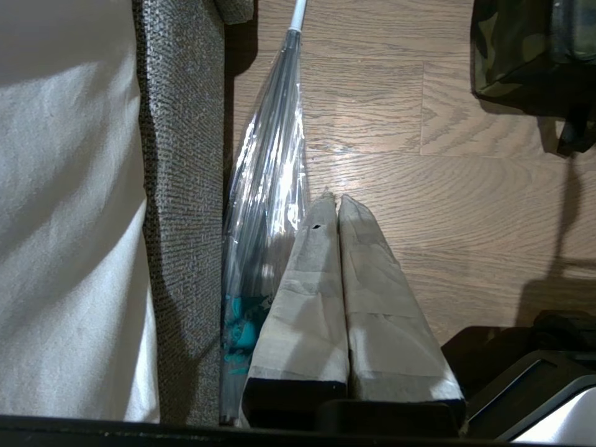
1. Which one is deeper in the image, point (583,171) or the bag at (583,37)?
Given the bag at (583,37) and point (583,171), the farther one from the lens is point (583,171).
2. How far into the scene is point (408,173), counting from the camera?
Judging by eye, point (408,173) is 55.9 centimetres from the camera.
3. point (566,420) vs point (573,183), which is further away
Of point (566,420) and point (573,183), the more remote from the camera is point (573,183).
4. What's the spatial distance between point (187,30) and the bag at (583,37)?
Measured in 3D, the distance from point (187,30) to the bag at (583,37) is 36.1 centimetres.
5. What's the 3D distance point (122,408) to point (478,377)?
Going straight from point (122,408) to point (478,377) covers 52.0 centimetres.
6. Need to know the nearer one: point (478,377) or point (122,408).
Between point (478,377) and point (122,408), the lens is nearest to point (122,408).
7. Please determine how far apart point (408,173) and point (583,171) are.
Going straight from point (408,173) to point (583,171) covers 24.3 centimetres.
8. If you stretched a string from point (566,420) straight to point (573,183), how long would it be?
A straight line from point (566,420) to point (573,183) would be 36.4 centimetres long.
